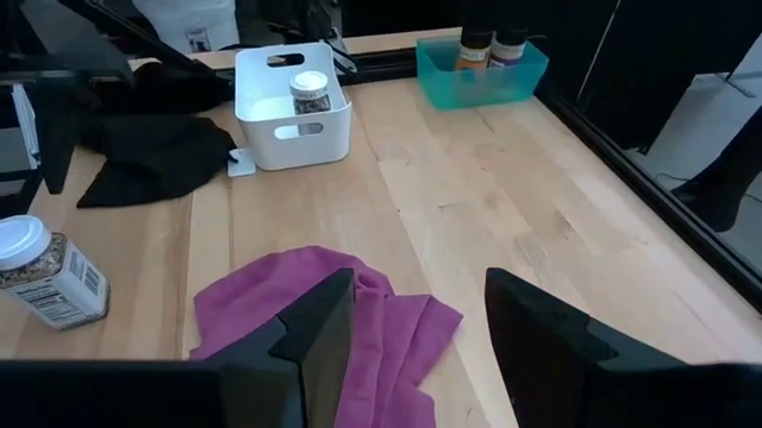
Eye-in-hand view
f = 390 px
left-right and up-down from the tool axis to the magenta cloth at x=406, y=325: 0.8 cm right / 14.6 cm down
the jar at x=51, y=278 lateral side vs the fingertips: left
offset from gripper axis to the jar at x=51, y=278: 27.4 cm left / 9.6 cm down
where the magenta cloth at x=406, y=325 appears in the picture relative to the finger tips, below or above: below
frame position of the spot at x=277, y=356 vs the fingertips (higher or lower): lower
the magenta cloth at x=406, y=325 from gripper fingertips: 23.1 cm
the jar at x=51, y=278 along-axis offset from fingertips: 16.8 cm
